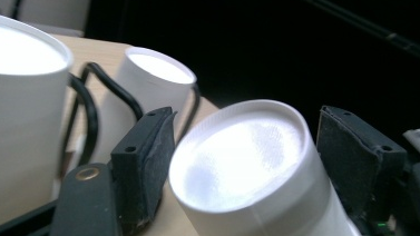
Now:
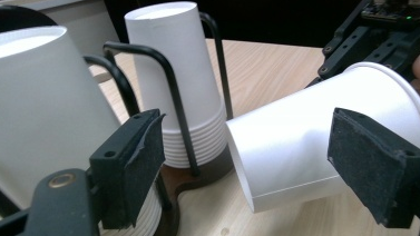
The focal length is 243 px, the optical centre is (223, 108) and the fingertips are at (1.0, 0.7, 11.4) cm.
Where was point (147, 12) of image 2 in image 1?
[149, 60]
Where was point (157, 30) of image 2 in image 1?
[150, 86]
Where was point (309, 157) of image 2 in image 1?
out of view
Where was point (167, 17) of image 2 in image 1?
[166, 80]
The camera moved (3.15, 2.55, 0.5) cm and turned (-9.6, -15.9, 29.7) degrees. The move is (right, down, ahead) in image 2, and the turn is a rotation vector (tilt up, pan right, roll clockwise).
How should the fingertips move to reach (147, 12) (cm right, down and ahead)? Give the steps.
In image 1: (149, 60)
Lens distortion: small
Corrected for the turn = (149, 60) rotated by (9.6, 15.9, -29.7) degrees = (191, 48)
Parallax in x = 191 − 147 = 44 px
Pixels from centre = 191 − 223 = -32 px
Depth = (focal length × move right − pixels from centre × move ahead) ÷ parallax = (243 × 3.15 − (-32) × 0.5) ÷ 44 = (765.45 − (-16)) ÷ 44 = 781.45 ÷ 44 = 17.8 cm
Right of the camera = (x − centre x) × depth ÷ focal length = (147 − 223) × 17.8 ÷ 243 = -5.6 cm
Down from the camera = (y − centre y) × depth ÷ focal length = (12 − 108) × 17.8 ÷ 243 = -7.0 cm
Offset = (right, down, depth) − fingertips = (-5.6, -7.0, 17.8) − (1.0, 0.7, 11.4) = (-6.6, -7.7, 6.4) cm
Would closing now pinch that exact spot? no
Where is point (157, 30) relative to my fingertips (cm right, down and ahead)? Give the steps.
In image 1: (150, 86)
Lens distortion: small
Corrected for the turn = (150, 86) rotated by (9.6, 15.9, -29.7) degrees = (205, 69)
Parallax in x = 205 − 157 = 48 px
Pixels from centre = 205 − 223 = -18 px
Depth = (focal length × move right − pixels from centre × move ahead) ÷ parallax = (243 × 3.15 − (-18) × 0.5) ÷ 48 = (765.45 − (-9)) ÷ 48 = 774.45 ÷ 48 = 16.1 cm
Right of the camera = (x − centre x) × depth ÷ focal length = (157 − 223) × 16.1 ÷ 243 = -4.4 cm
Down from the camera = (y − centre y) × depth ÷ focal length = (30 − 108) × 16.1 ÷ 243 = -5.2 cm
Offset = (right, down, depth) − fingertips = (-4.4, -5.2, 16.1) − (1.0, 0.7, 11.4) = (-5.4, -5.9, 4.7) cm
Would closing now pinch that exact spot? no
